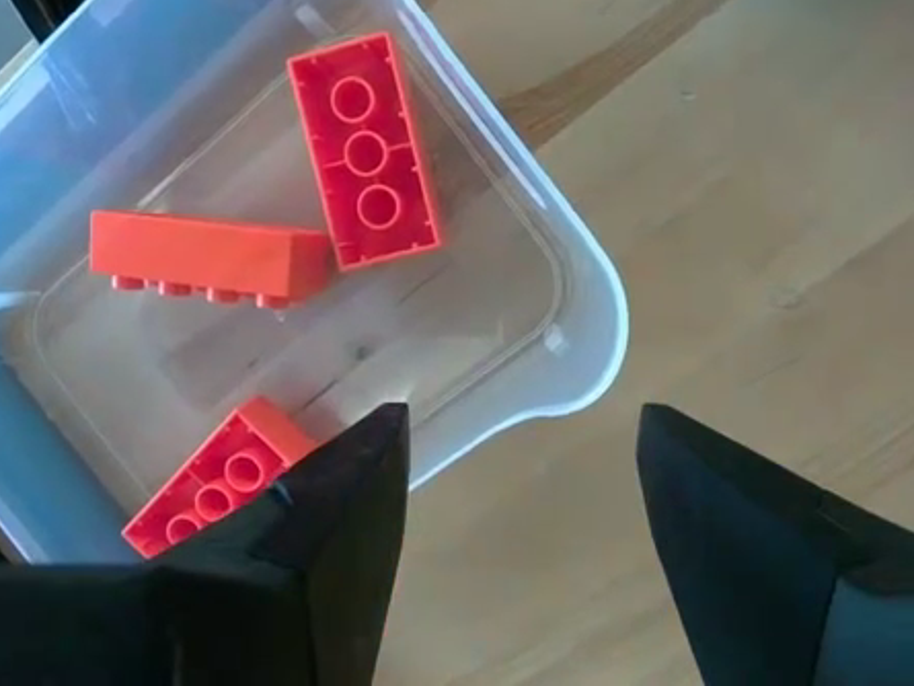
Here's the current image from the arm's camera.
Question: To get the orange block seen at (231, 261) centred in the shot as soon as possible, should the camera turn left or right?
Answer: left

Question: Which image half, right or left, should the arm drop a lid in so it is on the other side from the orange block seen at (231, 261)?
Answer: right

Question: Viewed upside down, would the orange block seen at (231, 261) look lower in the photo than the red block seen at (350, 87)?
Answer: no

